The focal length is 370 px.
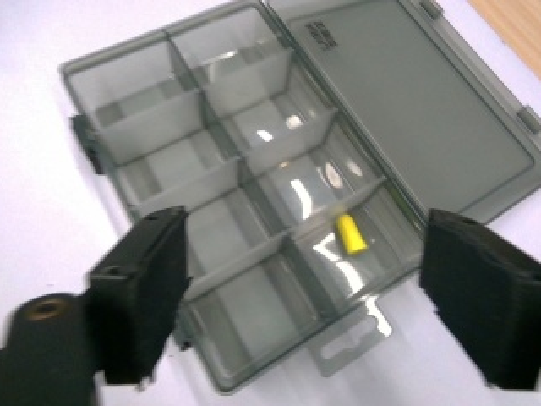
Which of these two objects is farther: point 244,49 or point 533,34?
point 533,34

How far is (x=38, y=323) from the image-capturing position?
0.062m

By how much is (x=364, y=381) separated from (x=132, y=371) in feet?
0.554

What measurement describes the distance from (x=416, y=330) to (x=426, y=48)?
20.8 centimetres

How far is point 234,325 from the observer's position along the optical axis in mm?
206

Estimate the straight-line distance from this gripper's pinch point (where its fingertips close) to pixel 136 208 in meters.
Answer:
0.103

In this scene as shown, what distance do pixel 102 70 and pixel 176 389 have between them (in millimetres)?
187

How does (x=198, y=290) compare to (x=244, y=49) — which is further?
(x=244, y=49)

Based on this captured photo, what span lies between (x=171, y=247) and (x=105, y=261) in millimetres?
17

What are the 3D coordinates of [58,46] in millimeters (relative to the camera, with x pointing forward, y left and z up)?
(262, 153, 113)

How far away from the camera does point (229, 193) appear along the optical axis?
23.2 centimetres

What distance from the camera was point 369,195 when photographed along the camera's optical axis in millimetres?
220

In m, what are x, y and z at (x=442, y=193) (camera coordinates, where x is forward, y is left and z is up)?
(0.240, -0.112, 0.006)

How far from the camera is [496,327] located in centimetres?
7.1

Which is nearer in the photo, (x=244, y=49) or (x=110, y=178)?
(x=110, y=178)

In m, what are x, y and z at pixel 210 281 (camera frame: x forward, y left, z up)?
(0.189, 0.031, -0.040)

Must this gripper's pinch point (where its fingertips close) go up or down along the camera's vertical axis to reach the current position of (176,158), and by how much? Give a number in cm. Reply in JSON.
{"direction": "up", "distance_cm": 3.5}

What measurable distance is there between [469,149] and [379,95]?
0.072 meters

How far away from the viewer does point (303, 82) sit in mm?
250

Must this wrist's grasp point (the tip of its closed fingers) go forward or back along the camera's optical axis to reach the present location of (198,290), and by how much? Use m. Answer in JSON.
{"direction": "forward", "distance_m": 0.077}

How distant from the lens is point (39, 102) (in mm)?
246

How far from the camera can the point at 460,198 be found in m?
0.240

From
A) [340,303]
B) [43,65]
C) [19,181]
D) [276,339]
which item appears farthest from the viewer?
[43,65]

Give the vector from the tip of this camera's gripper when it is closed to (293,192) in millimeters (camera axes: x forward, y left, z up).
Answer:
(124, -6, 14)

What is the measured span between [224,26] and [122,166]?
0.112 meters

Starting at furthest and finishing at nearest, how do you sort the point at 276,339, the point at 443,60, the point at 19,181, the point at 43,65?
1. the point at 443,60
2. the point at 43,65
3. the point at 19,181
4. the point at 276,339

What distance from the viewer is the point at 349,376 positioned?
20.4 cm
